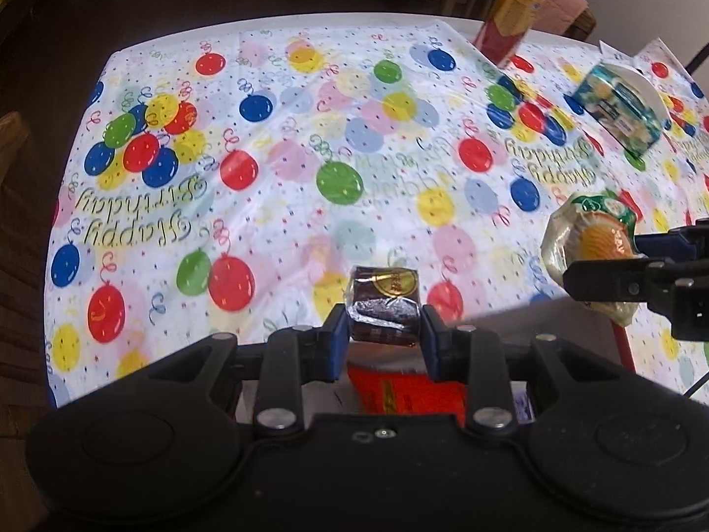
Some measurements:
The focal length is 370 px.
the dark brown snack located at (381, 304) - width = 30 millimetres
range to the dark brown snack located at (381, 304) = 148 millimetres
